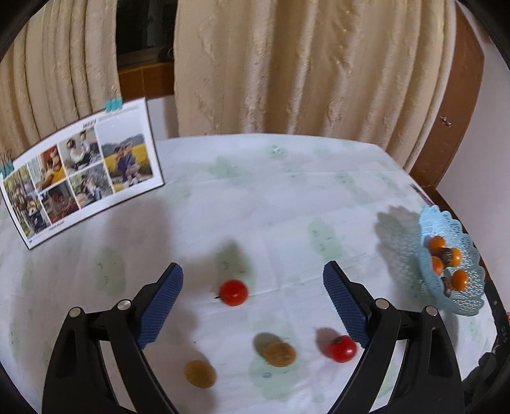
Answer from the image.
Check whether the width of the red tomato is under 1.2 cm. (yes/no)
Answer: No
